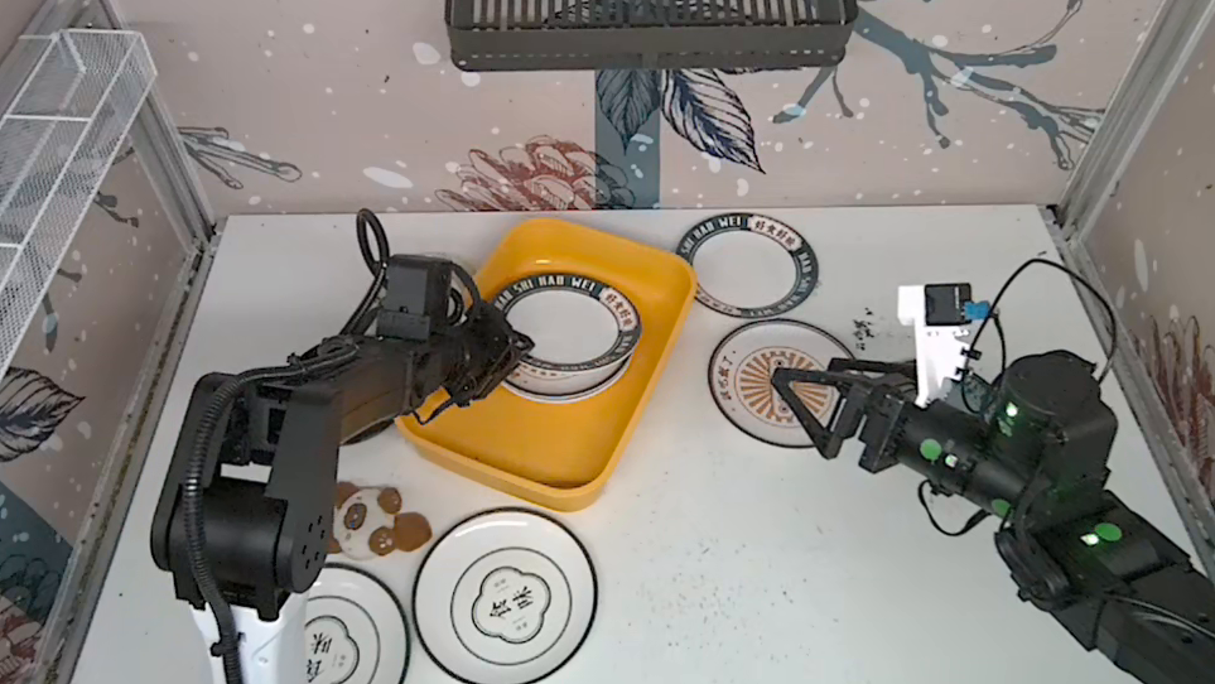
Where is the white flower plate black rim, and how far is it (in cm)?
(505, 597), 89.3 cm
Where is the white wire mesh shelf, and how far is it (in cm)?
(91, 82), 93.9 cm
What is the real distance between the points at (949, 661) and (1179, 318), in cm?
49.8
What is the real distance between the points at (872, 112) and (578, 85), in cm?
37.2
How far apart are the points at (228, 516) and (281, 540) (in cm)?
3.5
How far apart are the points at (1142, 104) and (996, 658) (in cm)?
68.7
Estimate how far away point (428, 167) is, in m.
1.206
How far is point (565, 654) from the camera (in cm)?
84.8
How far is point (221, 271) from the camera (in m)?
1.205
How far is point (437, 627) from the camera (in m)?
0.876
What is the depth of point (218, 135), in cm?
116.8
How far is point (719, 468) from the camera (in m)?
0.990
